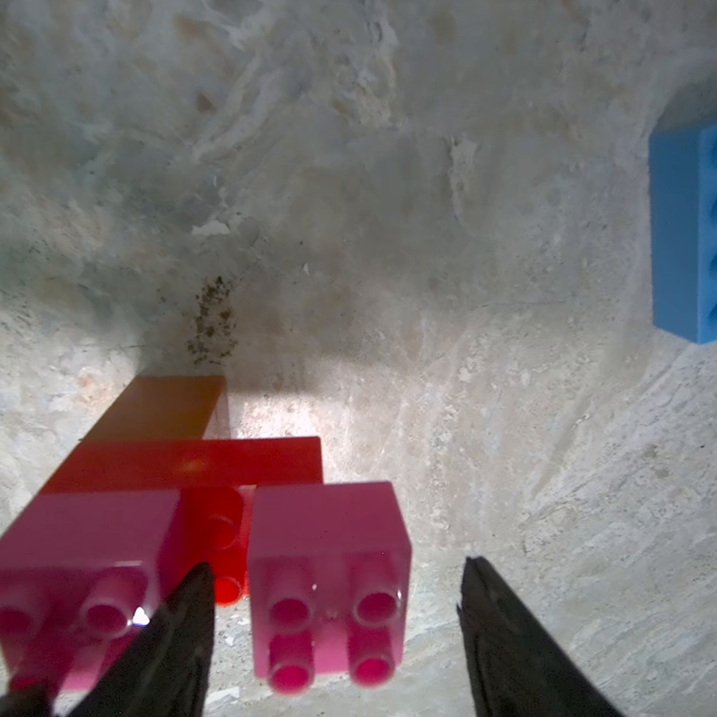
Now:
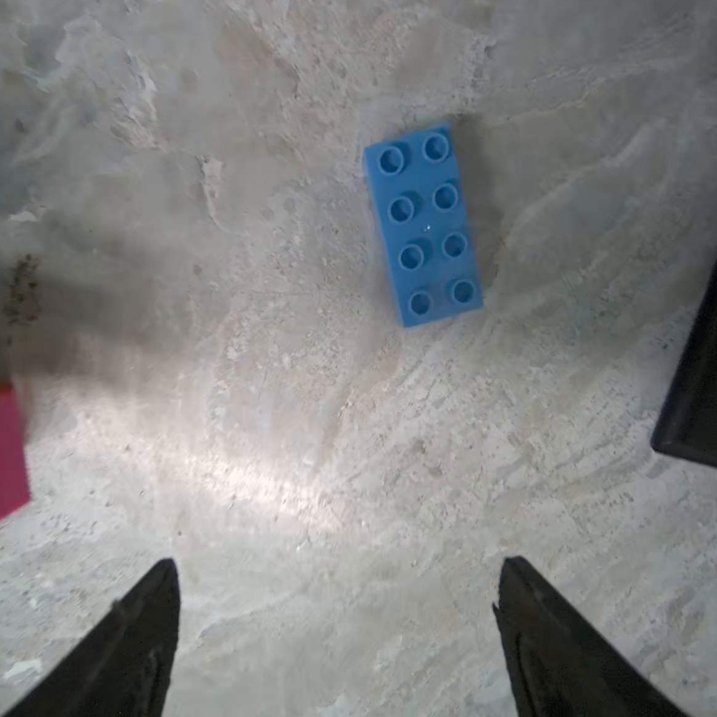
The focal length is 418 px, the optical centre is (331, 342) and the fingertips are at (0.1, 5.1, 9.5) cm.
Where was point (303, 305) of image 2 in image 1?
[552, 315]
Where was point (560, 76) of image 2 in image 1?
out of view
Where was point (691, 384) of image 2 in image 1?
out of view
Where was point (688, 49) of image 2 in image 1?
out of view
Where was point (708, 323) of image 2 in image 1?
out of view
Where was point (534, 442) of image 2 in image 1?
out of view
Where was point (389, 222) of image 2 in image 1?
out of view
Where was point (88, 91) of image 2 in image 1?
[302, 47]
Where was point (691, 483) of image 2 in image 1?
out of view
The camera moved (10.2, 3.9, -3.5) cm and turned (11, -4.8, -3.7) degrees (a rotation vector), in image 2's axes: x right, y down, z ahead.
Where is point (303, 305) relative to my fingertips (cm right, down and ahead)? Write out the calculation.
Match in image 1: (552, 315)
Lens distortion: small
Without the rotation = (552, 315) rotated by (-11, 4.8, 3.7) degrees = (600, 413)
Disparity in x = 600 - 303 = 297 px
Pixels from centre = 600 - 331 = 269 px
Depth = (focal length * move right - pixels from centre * move ahead) / disparity = (418 * 10.2 - 269 * (-3.5)) / 297 = (4263.6 - (-941.5)) / 297 = 5205.1 / 297 = 17.5 cm
Right of the camera ~ -1.2 cm
Down from the camera ~ -1.4 cm
From the fingertips = (right, down, depth) - fingertips = (-1.2, -1.4, 17.5) - (0.1, 5.1, 9.5) = (-1.3, -6.5, 8.0) cm
If I closed now, would that point be between the fingertips? no
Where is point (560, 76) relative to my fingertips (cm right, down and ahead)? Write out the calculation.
Match in image 1: out of view, so can't triangulate
Depth ~ 16.4 cm
Right of the camera ~ 9.0 cm
Down from the camera ~ -9.8 cm
From the fingertips = (right, down, depth) - fingertips = (9.0, -9.8, 16.4) - (0.1, 5.1, 9.5) = (8.9, -14.9, 6.9) cm
If I closed now, would that point be between the fingertips? no
